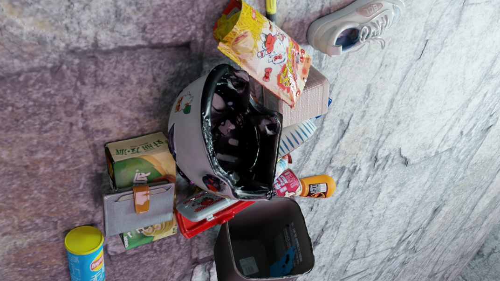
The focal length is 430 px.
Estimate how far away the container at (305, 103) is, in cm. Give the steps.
Opposite edges: (265, 106), (327, 79)
Real size ≈ 14.1 cm
Size in the image = √((327 - 265)² + (106 - 79)²) = 68 px
Distance from the camera = focal length · real size / size in the image = 430 · 14.1 / 68 = 89.2 cm
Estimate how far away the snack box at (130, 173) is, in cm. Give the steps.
Opposite edges: (135, 137), (155, 240)
Real size ≈ 20.8 cm
Size in the image = √((155 - 135)² + (240 - 137)²) = 105 px
Distance from the camera = focal length · real size / size in the image = 430 · 20.8 / 105 = 85.2 cm
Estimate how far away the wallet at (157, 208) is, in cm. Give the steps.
Opposite edges: (103, 216), (174, 198)
Real size ≈ 13.4 cm
Size in the image = √((174 - 103)² + (216 - 198)²) = 73 px
Distance from the camera = focal length · real size / size in the image = 430 · 13.4 / 73 = 78.9 cm
